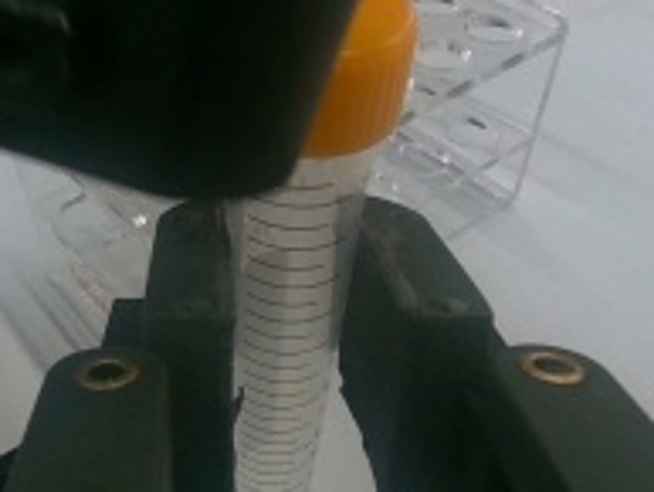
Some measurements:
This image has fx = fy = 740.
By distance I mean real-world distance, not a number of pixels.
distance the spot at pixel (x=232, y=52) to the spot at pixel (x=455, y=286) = 4 cm
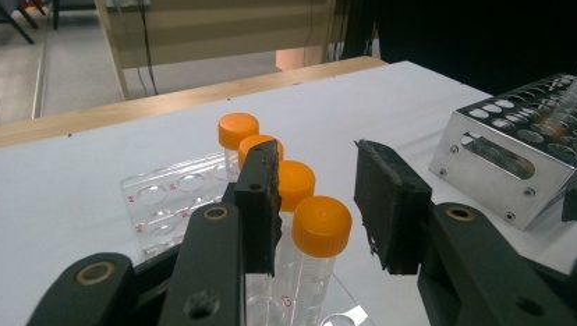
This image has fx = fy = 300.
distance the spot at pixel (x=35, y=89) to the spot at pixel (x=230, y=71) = 126 cm
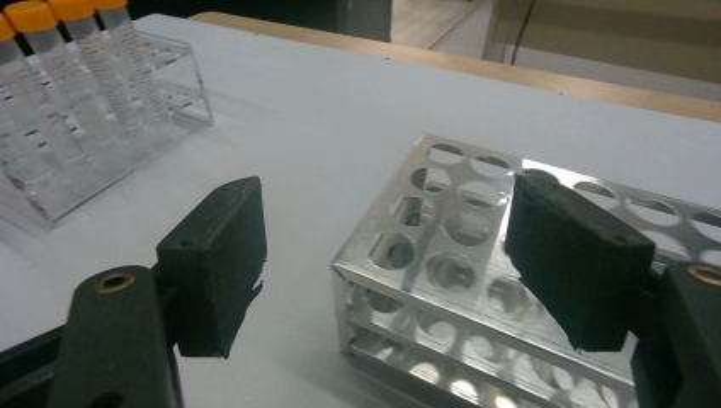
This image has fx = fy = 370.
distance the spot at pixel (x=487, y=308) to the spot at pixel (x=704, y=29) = 154 cm
